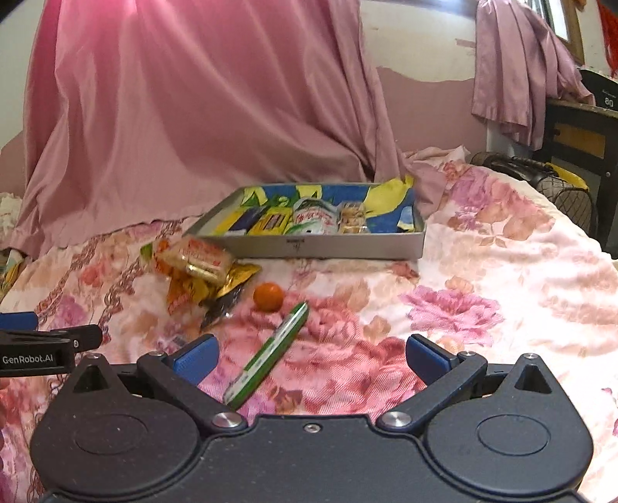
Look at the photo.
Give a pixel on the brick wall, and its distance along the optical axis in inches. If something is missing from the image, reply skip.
skip
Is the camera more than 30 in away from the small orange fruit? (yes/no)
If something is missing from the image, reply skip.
No
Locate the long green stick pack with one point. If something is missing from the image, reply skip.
[270, 354]
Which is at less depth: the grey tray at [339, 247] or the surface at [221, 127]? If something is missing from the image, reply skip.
The grey tray at [339, 247]
